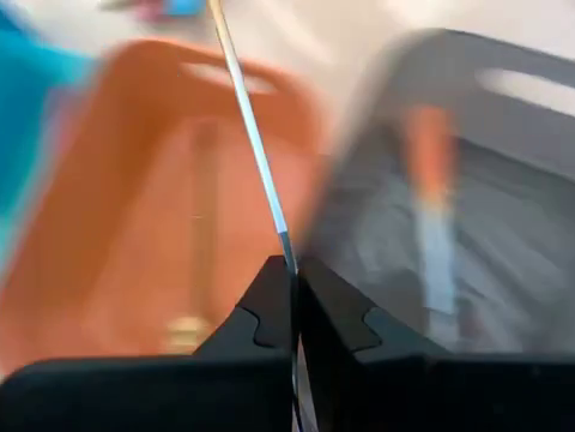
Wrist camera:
[request] The orange tray @ (176,180) to point (332,173), how far?
A: 399 mm B: 209 mm C: 57 mm D: 109 mm
[reply] D
[request] how far the grey tray @ (494,191) from point (441,335)
A: 82 mm B: 145 mm
[reply] A
[request] What distance is the grey tray @ (494,191) from the camera at?
A: 220 mm B: 464 mm
[reply] A
